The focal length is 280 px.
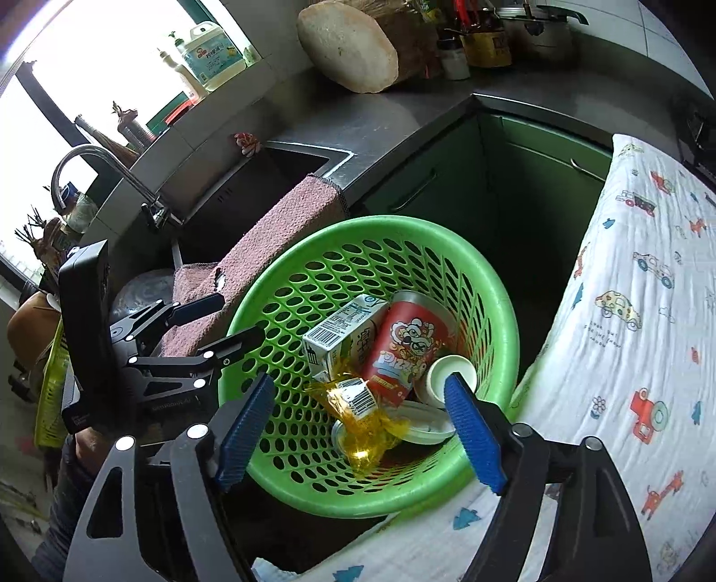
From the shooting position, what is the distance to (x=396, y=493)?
14.7 centimetres

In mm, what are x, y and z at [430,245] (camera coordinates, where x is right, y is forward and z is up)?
(67, 242, 54)

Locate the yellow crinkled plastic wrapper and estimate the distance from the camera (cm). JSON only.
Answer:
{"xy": [358, 419], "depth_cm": 22.7}

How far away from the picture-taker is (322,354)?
276 mm

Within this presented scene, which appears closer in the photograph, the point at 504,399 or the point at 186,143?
the point at 504,399

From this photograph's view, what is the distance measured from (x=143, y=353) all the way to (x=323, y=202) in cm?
29.3

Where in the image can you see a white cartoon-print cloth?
(636,340)

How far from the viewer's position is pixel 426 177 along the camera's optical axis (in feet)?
1.50

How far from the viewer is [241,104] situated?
578mm

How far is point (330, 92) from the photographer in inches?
26.73

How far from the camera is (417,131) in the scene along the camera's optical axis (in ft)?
1.25

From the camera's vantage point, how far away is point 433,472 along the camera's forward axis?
14.6 centimetres

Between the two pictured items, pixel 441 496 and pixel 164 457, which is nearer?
pixel 164 457

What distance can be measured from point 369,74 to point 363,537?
800 mm

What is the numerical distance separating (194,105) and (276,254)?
602mm

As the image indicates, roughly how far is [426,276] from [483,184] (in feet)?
1.49

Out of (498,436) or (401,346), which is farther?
(401,346)

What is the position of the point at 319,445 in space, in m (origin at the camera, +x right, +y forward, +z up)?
(-0.044, 0.292, -0.165)

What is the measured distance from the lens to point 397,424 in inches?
9.78
